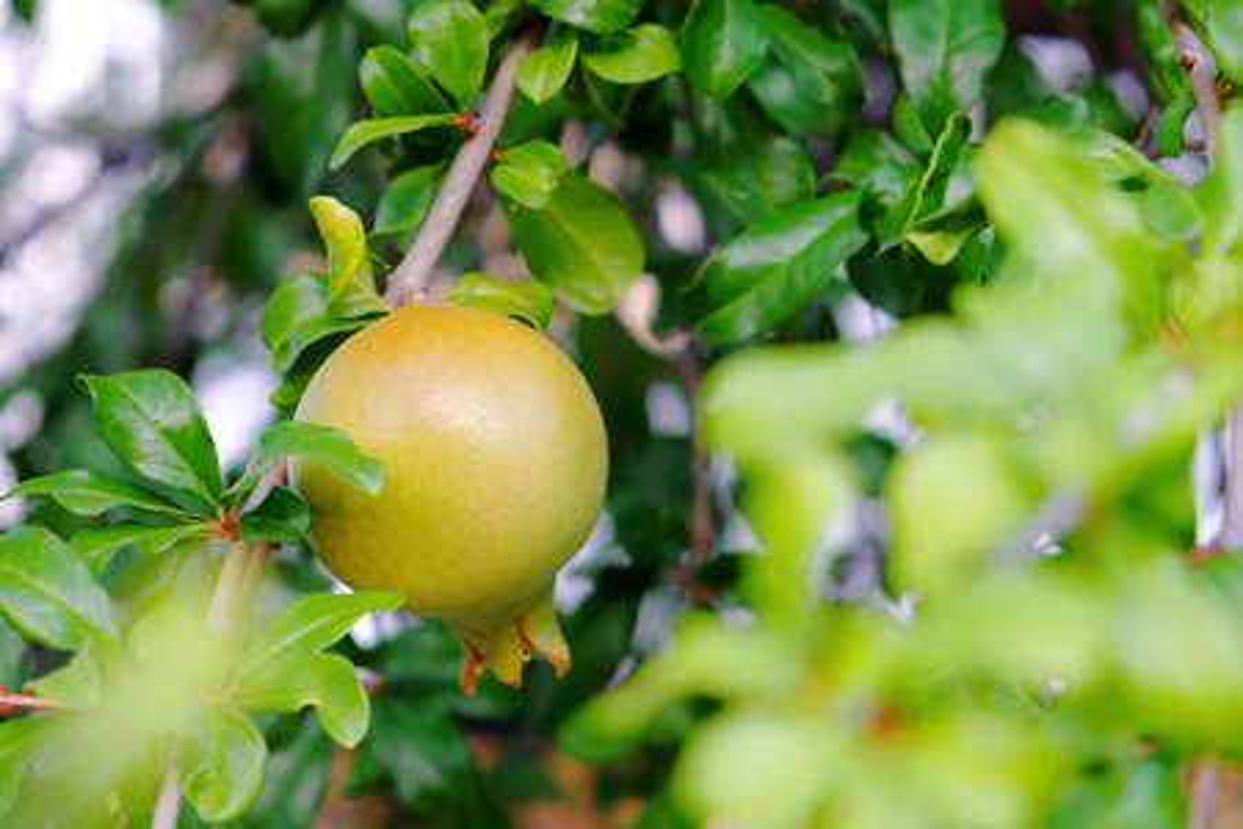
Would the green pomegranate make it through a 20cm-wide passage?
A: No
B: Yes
B

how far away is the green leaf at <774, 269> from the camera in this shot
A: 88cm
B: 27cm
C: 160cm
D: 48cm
D

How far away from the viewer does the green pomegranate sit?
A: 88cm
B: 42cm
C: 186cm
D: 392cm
B

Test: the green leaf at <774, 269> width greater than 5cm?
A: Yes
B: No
B

